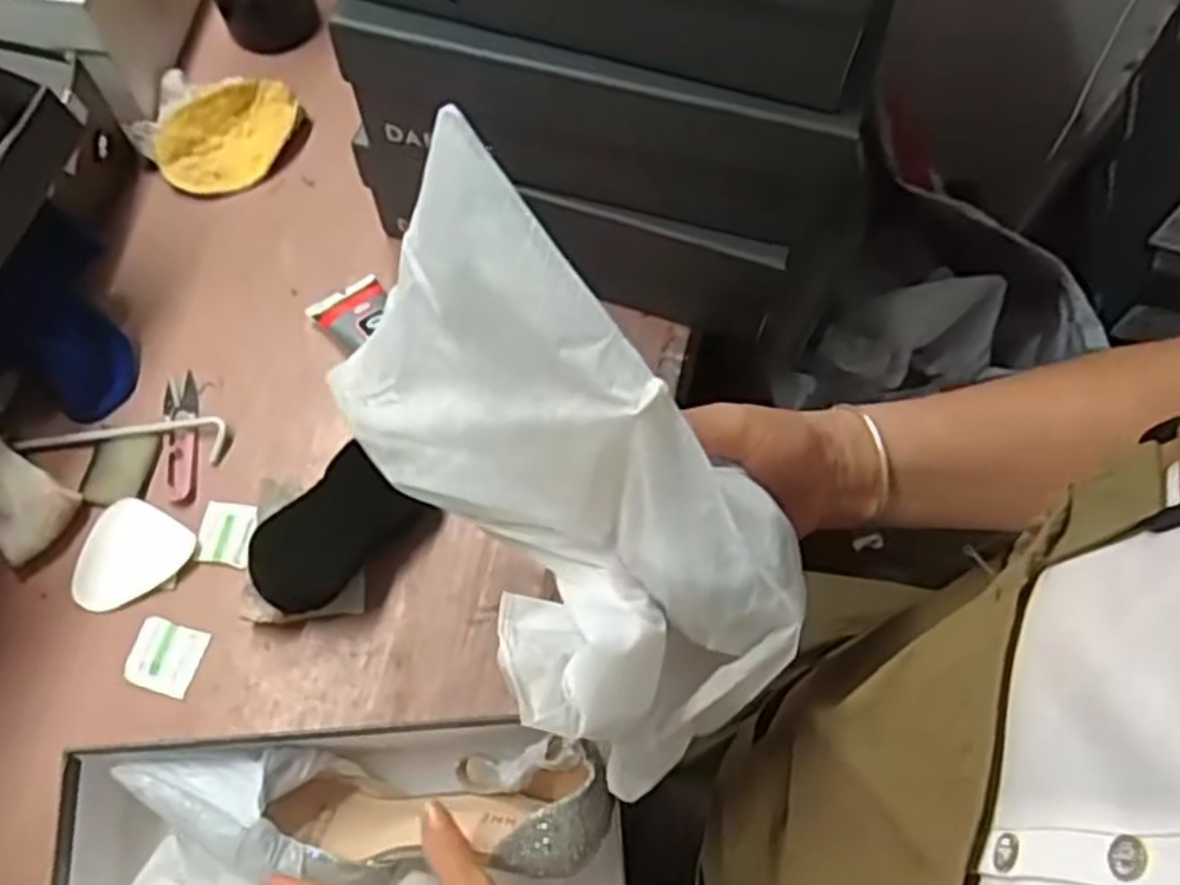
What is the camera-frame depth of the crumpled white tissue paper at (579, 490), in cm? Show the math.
Edge pixels: (411, 216), (777, 675)
Real size across the line of sight ≈ 23.2 cm
Size in pixels = sqrt((777 - 411)^2 + (675 - 216)^2) = 587 px
Focal length ≈ 890 px
Depth = focal length * real size / size in pixels = 890 * 23.2 / 587 = 35.2 cm
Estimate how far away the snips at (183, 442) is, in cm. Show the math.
Edge pixels: (186, 373), (185, 507)
Real size across the line of sight ≈ 9.5 cm
Size in pixels = sqrt((186 - 185)^2 + (507 - 373)^2) = 134 px
Depth = focal length * real size / size in pixels = 890 * 9.5 / 134 = 63.1 cm
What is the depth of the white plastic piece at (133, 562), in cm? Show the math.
Edge pixels: (164, 511), (90, 612)
Real size across the line of sight ≈ 8.5 cm
Size in pixels = sqrt((164 - 90)^2 + (612 - 511)^2) = 125 px
Depth = focal length * real size / size in pixels = 890 * 8.5 / 125 = 60.5 cm
